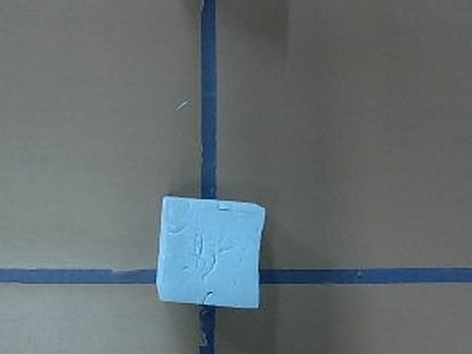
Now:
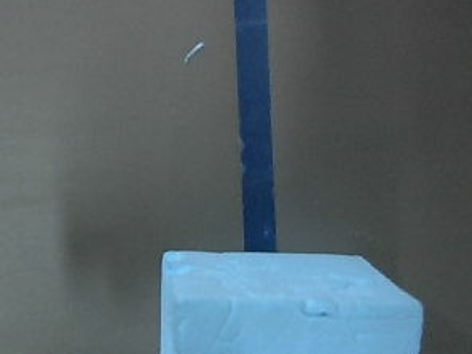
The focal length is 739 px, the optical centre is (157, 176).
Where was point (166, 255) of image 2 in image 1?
[164, 196]
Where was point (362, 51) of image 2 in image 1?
[259, 108]
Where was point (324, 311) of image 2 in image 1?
[226, 208]
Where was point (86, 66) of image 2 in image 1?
[133, 108]
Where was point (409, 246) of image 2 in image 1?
[277, 199]
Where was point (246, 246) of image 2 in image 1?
[201, 196]
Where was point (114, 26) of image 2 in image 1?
[146, 91]
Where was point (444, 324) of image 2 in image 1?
[293, 237]
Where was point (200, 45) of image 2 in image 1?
[185, 103]
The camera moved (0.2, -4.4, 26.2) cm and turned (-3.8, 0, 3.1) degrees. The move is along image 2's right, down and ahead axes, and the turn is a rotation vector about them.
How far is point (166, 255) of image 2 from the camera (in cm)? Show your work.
Same point in image 1: (164, 196)
Lens distortion: small
Corrected for the turn = (164, 196) rotated by (3.8, 0, -3.1) degrees = (164, 147)
Disparity in y = 147 - 255 = -108 px
Pixels from centre = 147 - 176 = -29 px
Depth = (focal length * move down - pixels from centre * move ahead) / disparity = (739 * (-4.4) - (-29) * 26.2) / (-108) = (-3251.6 - (-759.8)) / (-108) = -2491.8 / (-108) = 23.1 cm
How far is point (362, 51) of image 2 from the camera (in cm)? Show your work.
Same point in image 1: (259, 108)
Lens distortion: small
Corrected for the turn = (259, 108) rotated by (3.8, 0, -3.1) degrees = (255, 53)
Disparity in x = 255 - 362 = -107 px
Pixels from centre = 255 - 157 = 98 px
Depth = (focal length * move right - pixels from centre * move ahead) / disparity = (739 * 0.2 - 98 * 26.2) / (-107) = (147.8 - 2567.6) / (-107) = -2419.8 / (-107) = 22.6 cm
